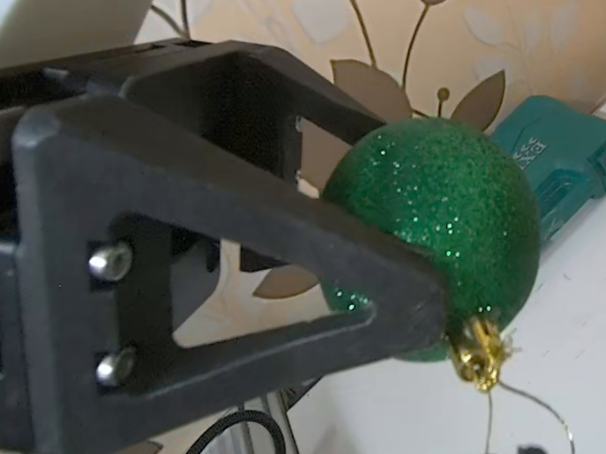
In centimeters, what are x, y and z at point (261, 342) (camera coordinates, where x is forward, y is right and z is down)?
(14.9, -0.7, 2.4)

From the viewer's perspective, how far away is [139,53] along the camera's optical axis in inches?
7.30

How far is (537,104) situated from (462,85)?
0.104 m

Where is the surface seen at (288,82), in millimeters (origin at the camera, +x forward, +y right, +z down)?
(190, -3, -42)

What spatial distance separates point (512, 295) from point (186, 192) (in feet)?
0.253

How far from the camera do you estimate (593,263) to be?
0.565m

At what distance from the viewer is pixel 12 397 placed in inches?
6.04

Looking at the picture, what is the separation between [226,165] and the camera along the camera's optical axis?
0.138 meters

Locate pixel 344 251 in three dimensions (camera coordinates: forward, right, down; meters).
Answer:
(0.132, 0.010, 0.005)

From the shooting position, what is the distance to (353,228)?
0.136 meters

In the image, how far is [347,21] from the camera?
694 mm

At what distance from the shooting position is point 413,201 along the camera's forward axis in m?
0.143

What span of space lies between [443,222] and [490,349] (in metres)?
0.031

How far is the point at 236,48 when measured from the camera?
196 millimetres

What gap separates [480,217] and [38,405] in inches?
3.93

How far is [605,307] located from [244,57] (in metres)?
0.465

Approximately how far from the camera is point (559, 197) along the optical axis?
2.036 ft

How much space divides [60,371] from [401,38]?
639mm
